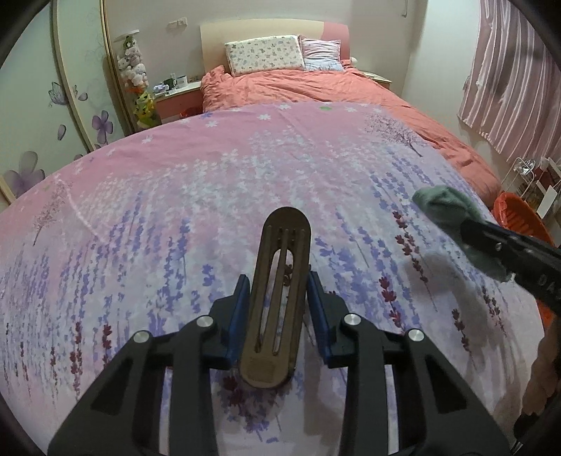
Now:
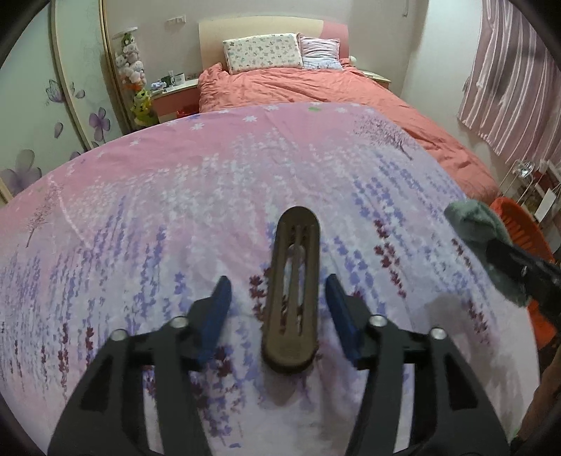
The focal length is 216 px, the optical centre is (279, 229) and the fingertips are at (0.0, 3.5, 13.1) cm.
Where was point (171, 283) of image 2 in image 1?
[199, 275]
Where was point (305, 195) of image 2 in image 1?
[327, 189]
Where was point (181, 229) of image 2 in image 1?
[206, 222]
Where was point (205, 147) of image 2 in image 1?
[223, 143]
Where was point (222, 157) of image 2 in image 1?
[241, 153]
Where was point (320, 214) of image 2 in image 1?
[343, 206]
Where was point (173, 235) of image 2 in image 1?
[197, 227]
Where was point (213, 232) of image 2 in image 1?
[239, 223]
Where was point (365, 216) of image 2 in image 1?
[384, 208]
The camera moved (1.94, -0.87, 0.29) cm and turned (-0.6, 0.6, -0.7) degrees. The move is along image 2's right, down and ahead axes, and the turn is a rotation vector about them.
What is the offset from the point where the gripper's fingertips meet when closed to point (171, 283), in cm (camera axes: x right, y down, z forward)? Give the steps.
Match in image 1: (199, 275)
Lens distortion: too large to triangulate
Depth by eye ≈ 13.6 cm
Right of the camera ≈ -7.6 cm
Down from the camera ≈ 3.8 cm
From the fingertips = (right, down, depth) - fingertips = (-7.6, 3.8, 13.6) - (0.0, 3.5, 13.1) = (-7.6, 0.3, 0.5) cm
Would closing now pinch that exact spot? no
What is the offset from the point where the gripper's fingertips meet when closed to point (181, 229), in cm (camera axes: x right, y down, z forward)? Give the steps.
Match in image 1: (206, 222)
Lens distortion: too large to triangulate
Depth by eye ≈ 16.4 cm
Right of the camera ≈ -8.0 cm
Down from the camera ≈ 0.1 cm
From the fingertips = (right, down, depth) - fingertips = (-8.0, 0.1, 16.4) - (0.0, 3.5, 13.1) = (-8.0, -3.4, 3.3) cm
Would closing now pinch that exact spot? no
